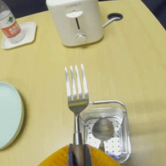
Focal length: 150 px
Depth estimate for the spot at (x=139, y=152), please.
0.253 meters

What's the depth of the spot at (x=144, y=59) in this frame?
0.383 meters

So how far is the spot at (x=164, y=43) from the spot at (x=139, y=152)?
0.351 meters

The spot at (x=23, y=62) nearer to the lens than the spot at (x=157, y=101)? (yes/no)
no

